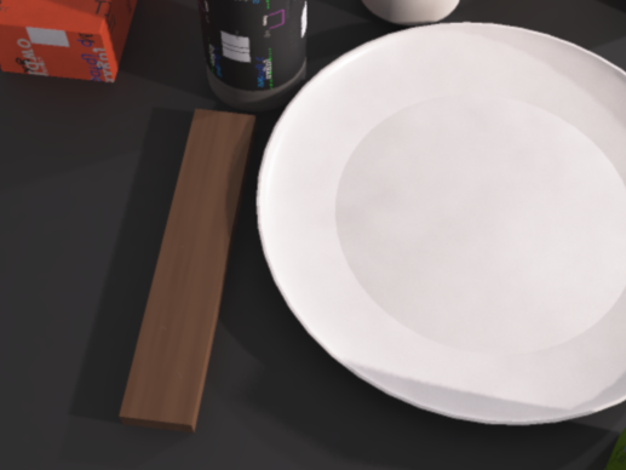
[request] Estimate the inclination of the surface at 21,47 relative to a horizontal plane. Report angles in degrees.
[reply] 90
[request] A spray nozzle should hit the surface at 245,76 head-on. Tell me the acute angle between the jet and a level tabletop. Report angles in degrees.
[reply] 0
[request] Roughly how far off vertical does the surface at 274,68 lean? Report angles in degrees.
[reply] 0
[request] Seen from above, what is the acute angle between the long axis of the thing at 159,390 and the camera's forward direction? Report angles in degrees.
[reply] 6
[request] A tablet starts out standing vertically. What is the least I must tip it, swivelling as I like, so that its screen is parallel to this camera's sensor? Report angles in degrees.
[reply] 60
